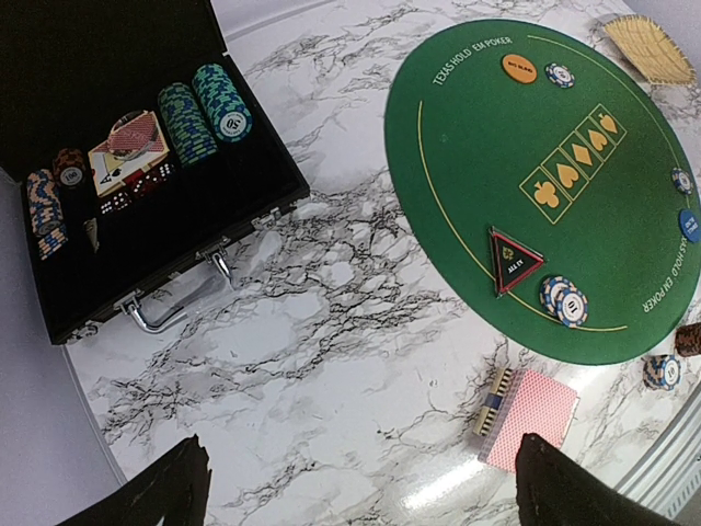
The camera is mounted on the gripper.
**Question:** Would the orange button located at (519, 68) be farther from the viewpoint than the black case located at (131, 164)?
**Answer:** Yes.

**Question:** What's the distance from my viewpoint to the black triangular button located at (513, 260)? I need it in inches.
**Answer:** Roughly 13.3 inches.

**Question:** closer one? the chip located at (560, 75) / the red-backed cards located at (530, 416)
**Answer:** The red-backed cards.

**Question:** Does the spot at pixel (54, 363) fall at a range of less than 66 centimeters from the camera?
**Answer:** Yes.

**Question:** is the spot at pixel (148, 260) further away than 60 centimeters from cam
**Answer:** No.

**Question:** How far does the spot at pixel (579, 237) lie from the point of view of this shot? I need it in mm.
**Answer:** Roughly 353 millimeters.

